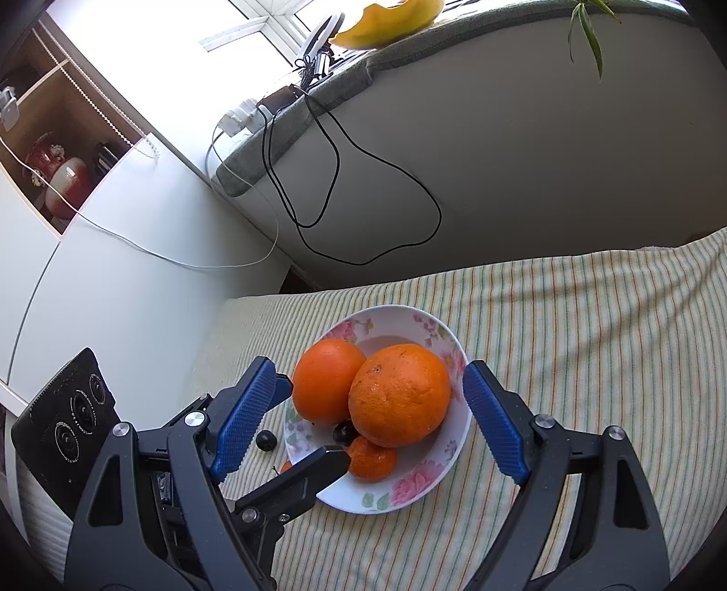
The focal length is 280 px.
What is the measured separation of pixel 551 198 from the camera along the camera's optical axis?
1.156ft

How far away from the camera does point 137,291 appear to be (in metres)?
0.42

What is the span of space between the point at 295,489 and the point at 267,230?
0.64 m

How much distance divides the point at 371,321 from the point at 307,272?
52.9 cm

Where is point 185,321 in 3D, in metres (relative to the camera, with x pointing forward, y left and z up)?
(0.505, 0.373, -0.056)

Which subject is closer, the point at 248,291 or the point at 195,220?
the point at 195,220

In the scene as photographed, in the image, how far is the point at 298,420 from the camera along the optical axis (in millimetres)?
246

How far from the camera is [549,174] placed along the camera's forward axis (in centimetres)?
31.9

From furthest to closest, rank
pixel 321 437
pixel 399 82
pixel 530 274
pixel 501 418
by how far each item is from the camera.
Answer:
pixel 399 82 > pixel 321 437 > pixel 530 274 > pixel 501 418

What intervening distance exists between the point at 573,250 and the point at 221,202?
29.93 inches

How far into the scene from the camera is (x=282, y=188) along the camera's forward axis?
0.50m

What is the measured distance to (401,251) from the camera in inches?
22.61

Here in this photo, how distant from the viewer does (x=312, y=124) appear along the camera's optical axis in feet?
1.20

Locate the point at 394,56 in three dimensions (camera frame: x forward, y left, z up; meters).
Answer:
(0.249, -0.036, 0.289)

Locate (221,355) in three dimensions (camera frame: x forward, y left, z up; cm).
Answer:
(45.7, 25.7, -10.9)

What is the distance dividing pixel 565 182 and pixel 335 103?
1.175ft

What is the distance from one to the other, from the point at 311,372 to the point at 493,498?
0.17 meters

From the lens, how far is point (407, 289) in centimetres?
29.1

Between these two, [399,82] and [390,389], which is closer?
[390,389]

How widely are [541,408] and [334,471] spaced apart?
14.8 centimetres

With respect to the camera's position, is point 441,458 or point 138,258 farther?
point 138,258

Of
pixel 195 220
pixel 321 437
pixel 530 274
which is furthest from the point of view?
pixel 195 220

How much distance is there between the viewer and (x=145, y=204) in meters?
0.43
